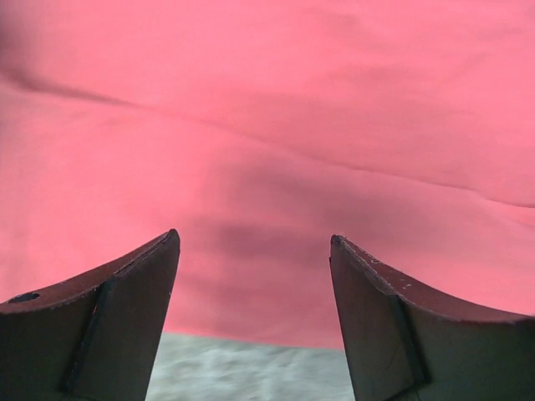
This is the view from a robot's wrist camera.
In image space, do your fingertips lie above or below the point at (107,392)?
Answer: Above.
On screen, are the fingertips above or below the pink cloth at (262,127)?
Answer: Below.
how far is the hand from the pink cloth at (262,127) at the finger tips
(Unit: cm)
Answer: 8.4 centimetres.
